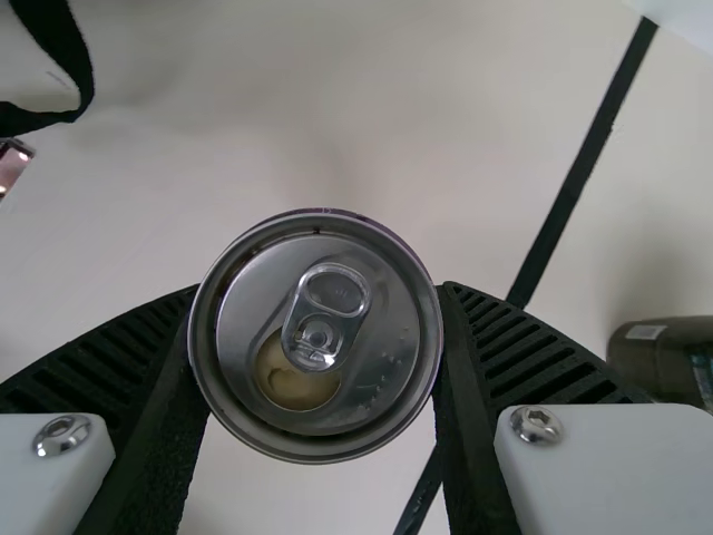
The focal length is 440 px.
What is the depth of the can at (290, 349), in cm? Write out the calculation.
Real span ≈ 5.3 cm
Opposite edges: (203, 393), (430, 280)
Span in pixels = √((430 − 203)² + (393 − 280)²) = 254 px
Distance = focal length × real span / span in pixels = 440 × 5.3 / 254 = 9.2 cm
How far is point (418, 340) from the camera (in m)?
0.09
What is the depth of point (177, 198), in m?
0.34
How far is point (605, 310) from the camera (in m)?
0.37
